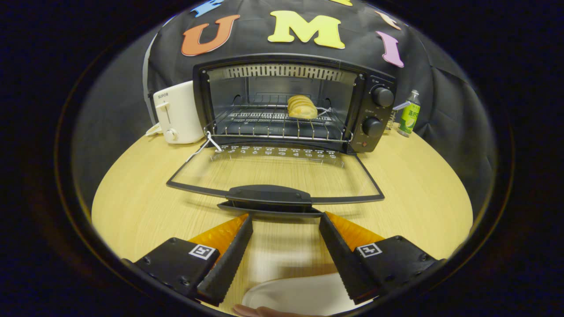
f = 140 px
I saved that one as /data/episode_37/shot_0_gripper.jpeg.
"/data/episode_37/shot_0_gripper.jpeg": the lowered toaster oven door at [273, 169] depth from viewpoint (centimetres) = 22.4
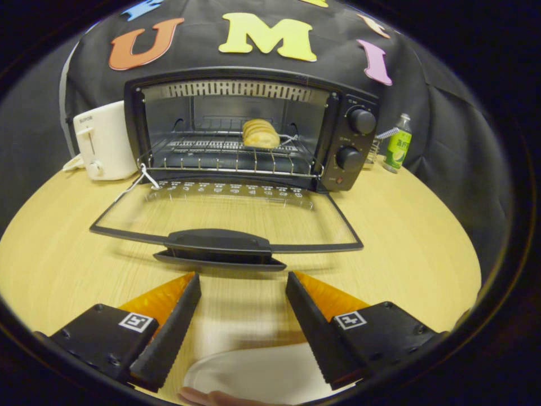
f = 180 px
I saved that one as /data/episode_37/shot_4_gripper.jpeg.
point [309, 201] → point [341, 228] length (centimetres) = 6.7
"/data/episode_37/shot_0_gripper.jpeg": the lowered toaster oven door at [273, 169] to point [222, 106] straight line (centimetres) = 17.6
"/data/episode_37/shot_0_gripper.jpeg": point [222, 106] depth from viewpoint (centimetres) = 24.3
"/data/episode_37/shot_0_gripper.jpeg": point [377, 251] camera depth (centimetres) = 5.7
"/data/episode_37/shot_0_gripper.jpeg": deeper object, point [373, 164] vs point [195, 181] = point [373, 164]
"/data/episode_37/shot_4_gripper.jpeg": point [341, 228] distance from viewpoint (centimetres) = 22.6
